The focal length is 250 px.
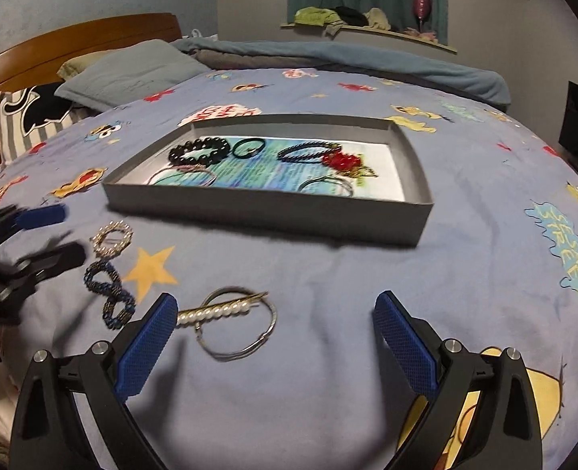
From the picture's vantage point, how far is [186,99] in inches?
22.54

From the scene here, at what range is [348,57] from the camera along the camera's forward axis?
0.90 m

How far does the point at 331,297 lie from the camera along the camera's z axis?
5.23 inches

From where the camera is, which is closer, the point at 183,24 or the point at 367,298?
the point at 367,298

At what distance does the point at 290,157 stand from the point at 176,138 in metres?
0.18

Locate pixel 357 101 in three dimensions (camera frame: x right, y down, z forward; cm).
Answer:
(16.2, -30.4, 49.4)

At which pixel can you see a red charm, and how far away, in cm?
(341,161), 24.4 cm

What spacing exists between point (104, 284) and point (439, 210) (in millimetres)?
278

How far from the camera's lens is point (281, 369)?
110 millimetres

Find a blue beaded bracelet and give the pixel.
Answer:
(110, 289)

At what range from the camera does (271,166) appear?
0.26 meters

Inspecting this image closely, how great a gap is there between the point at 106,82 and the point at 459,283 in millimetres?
1059

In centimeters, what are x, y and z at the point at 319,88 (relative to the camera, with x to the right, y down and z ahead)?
(9.1, -41.2, 60.9)

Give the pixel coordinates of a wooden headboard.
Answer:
[56,49]

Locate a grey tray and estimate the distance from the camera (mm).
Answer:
(261, 209), 164 mm

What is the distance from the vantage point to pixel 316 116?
0.952 feet

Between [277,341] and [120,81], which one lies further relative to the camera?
[120,81]

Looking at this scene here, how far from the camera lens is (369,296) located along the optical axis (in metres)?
0.13

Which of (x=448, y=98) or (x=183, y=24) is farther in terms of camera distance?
(x=183, y=24)

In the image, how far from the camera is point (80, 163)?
0.32 metres

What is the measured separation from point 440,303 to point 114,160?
0.44m

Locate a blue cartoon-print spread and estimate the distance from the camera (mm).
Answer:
(357, 277), 140 mm

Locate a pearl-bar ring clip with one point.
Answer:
[237, 321]
